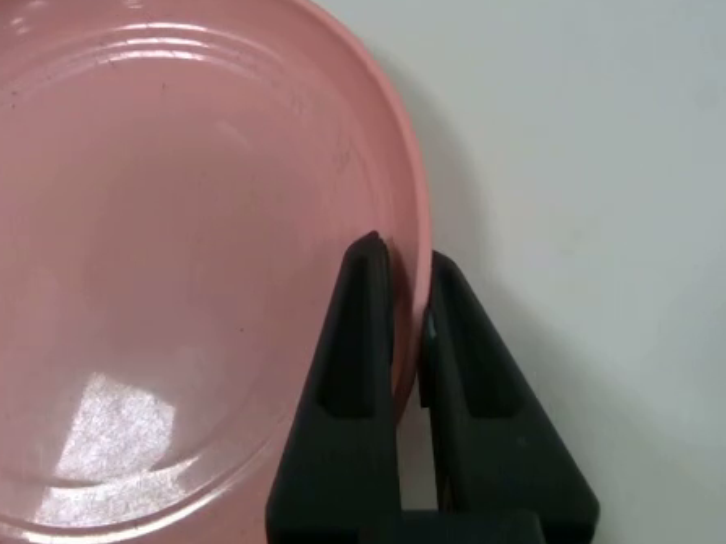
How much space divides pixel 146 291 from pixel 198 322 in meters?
0.02

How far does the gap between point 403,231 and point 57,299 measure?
9.8 centimetres

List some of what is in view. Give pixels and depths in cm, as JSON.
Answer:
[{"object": "round pink plastic plate", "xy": [124, 275], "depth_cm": 14.5}]

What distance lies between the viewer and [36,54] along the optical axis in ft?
0.54

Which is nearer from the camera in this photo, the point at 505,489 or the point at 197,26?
the point at 505,489

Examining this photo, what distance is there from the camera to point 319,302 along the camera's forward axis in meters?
0.14

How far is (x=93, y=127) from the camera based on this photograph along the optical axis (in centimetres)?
16.0

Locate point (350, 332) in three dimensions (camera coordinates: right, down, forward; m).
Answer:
(-0.002, 0.011, 0.096)

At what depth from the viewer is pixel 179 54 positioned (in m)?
0.16

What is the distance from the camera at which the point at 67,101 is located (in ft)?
0.54

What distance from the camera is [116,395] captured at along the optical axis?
135 mm

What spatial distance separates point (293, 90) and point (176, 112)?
0.123 ft

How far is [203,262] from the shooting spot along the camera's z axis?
144 millimetres

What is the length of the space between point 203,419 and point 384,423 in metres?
0.07

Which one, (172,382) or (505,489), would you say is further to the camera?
(172,382)

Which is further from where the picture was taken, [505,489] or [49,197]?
[49,197]

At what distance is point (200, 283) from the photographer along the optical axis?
5.62 inches

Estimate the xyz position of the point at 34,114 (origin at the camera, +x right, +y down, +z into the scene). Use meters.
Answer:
(-0.101, -0.049, 0.163)
